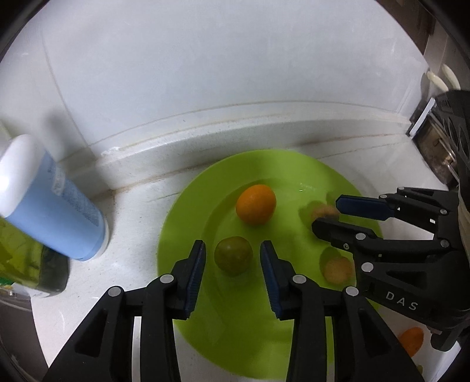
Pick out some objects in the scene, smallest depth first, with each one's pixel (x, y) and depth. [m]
1. green plate: [233, 324]; 0.113 m
2. orange fruit: [338, 271]; 0.122 m
3. green fruit: [233, 255]; 0.125 m
4. orange fruit: [256, 205]; 0.143 m

